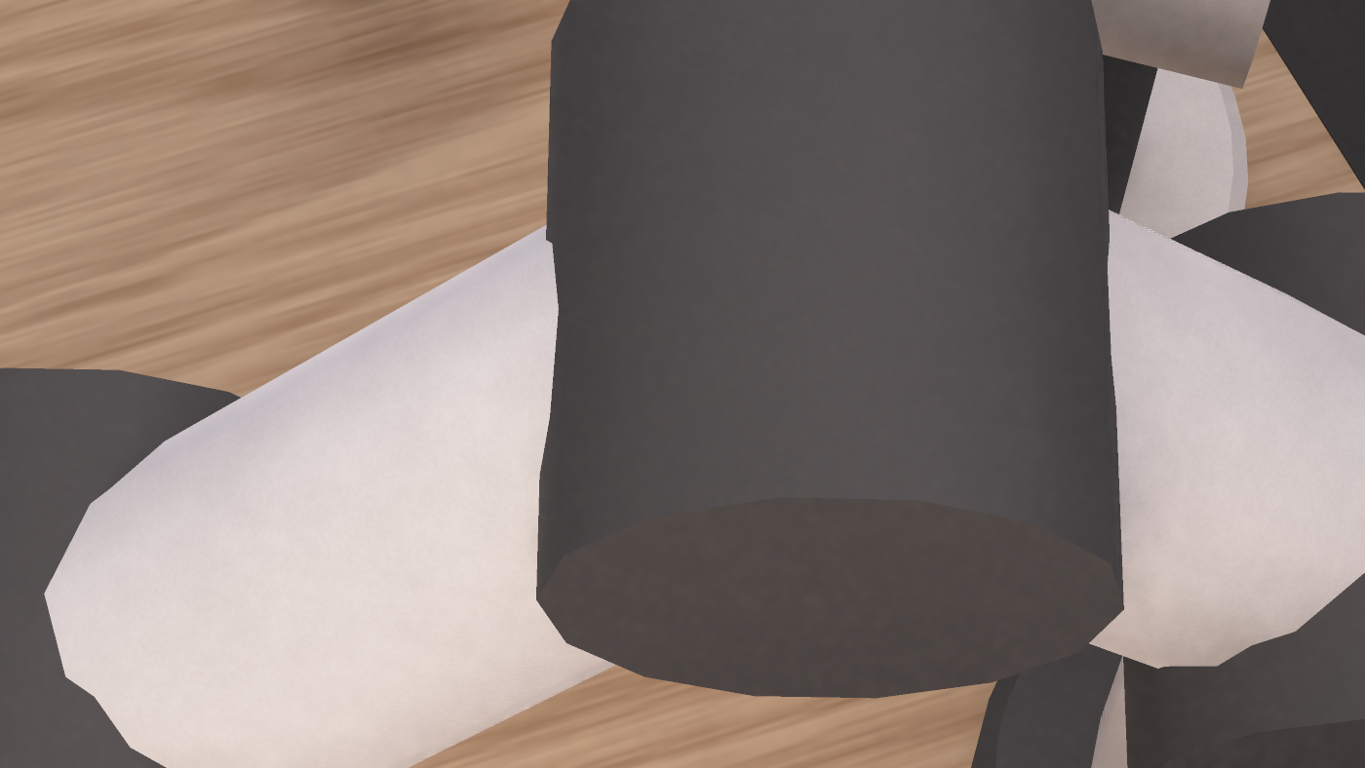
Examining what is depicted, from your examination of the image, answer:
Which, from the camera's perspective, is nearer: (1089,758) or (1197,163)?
(1089,758)

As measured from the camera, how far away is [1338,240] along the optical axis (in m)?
0.662

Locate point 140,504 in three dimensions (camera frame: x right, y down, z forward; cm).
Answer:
(-9.0, 2.0, 63.3)

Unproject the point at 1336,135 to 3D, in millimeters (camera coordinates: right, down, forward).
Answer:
(159, -60, 922)

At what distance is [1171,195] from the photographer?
2.878 ft

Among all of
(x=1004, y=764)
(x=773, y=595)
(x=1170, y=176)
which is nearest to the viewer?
(x=773, y=595)

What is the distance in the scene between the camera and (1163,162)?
0.881 metres

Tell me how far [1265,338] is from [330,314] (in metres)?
0.333

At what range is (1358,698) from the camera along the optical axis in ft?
2.064

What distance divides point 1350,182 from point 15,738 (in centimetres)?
41.3

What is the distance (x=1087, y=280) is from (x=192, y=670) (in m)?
0.161

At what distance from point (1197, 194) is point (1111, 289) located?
0.288 meters

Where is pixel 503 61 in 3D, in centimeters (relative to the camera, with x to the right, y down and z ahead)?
(-4.4, -7.9, 92.9)

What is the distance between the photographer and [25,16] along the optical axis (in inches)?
36.72

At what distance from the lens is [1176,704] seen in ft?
2.135

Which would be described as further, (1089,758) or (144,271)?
(144,271)

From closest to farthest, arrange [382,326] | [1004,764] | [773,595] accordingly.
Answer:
[773,595] → [382,326] → [1004,764]

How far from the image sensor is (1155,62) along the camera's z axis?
729 millimetres

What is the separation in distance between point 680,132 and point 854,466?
62mm

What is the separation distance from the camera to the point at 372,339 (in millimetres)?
618

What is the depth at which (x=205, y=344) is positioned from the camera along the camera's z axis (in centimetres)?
89.8

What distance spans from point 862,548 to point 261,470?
11.1 centimetres
